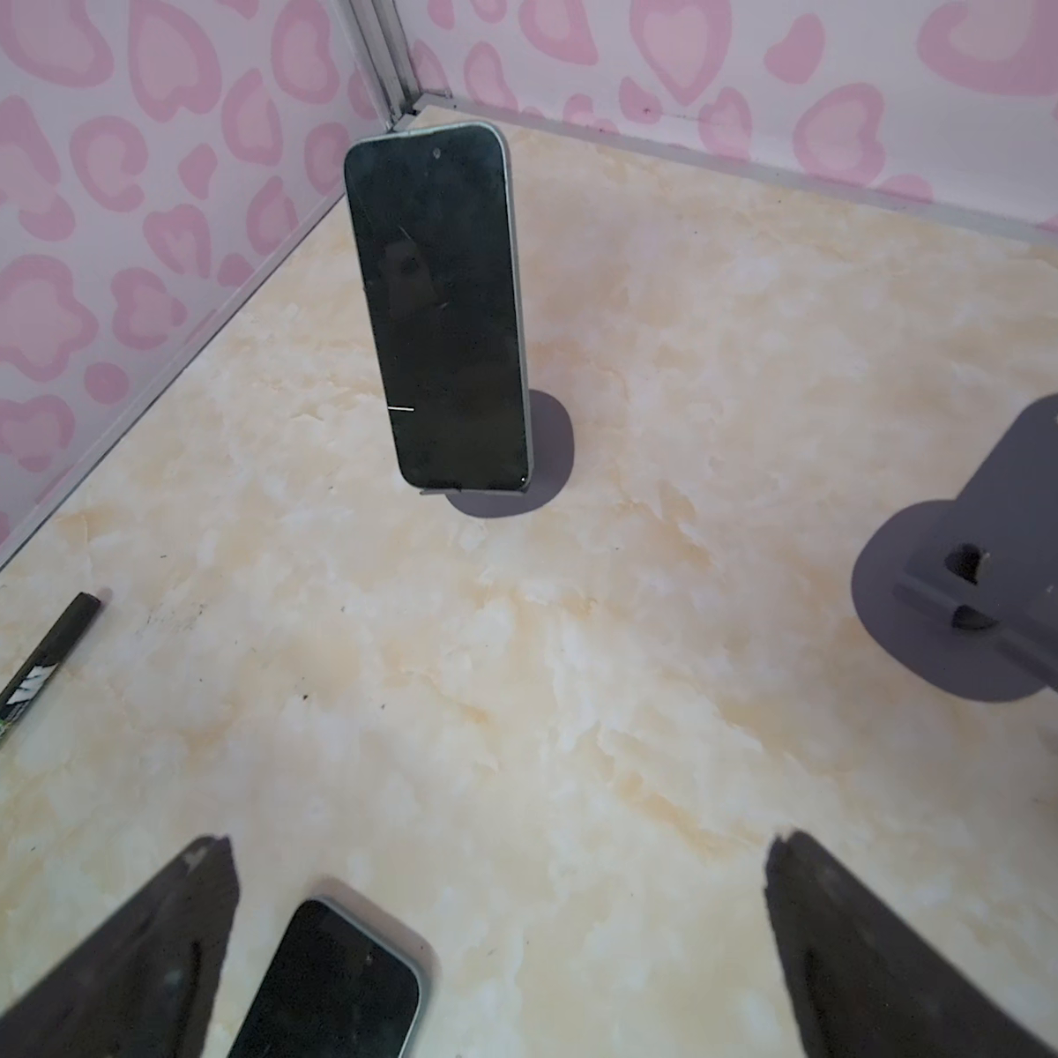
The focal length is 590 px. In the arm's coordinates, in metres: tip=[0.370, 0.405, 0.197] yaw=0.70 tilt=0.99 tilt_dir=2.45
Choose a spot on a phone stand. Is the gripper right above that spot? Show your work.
Phone stand: at (1002, 578)
Where the gripper would land: (609, 876)
Error right in the image: about 0.150 m
Error up in the image: about 0.087 m
Image right, in the arm's axes = (cos(yaw), sin(yaw)) = (cos(0.70), sin(0.70)) = (0.765, 0.644)
Image up, in the arm's axes = (-sin(yaw), cos(yaw)) = (-0.644, 0.765)
Move = error right * image right + error up * image up = 0.150 * (0.765, 0.644) + 0.087 * (-0.644, 0.765) = (0.059, 0.163) m
Target = tip + move = (0.370, 0.405) + (0.059, 0.163) = (0.429, 0.568) m
Distance to move = sqrt(0.059^2 + 0.163^2) = 0.173 m
Lined up (within 0.02 m)? 0.173 >= 0.02, so no
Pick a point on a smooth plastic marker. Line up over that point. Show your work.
Smooth plastic marker: at (73, 622)
Where the gripper would land: (609, 876)
Error right in the image: about -0.320 m
Error up in the image: about 0.126 m
Image right, in the arm's axes = (cos(yaw), sin(yaw)) = (cos(0.70), sin(0.70)) = (0.765, 0.644)
Image up, in the arm's axes = (-sin(yaw), cos(yaw)) = (-0.644, 0.765)
Move = error right * image right + error up * image up = -0.320 * (0.765, 0.644) + 0.126 * (-0.644, 0.765) = (-0.326, -0.110) m
Target = tip + move = (0.370, 0.405) + (-0.326, -0.110) = (0.044, 0.295) m
Distance to move = sqrt((-0.326)^2 + (-0.110)^2) = 0.344 m
Already lined up (within 0.02 m)? 0.344 >= 0.02, so no
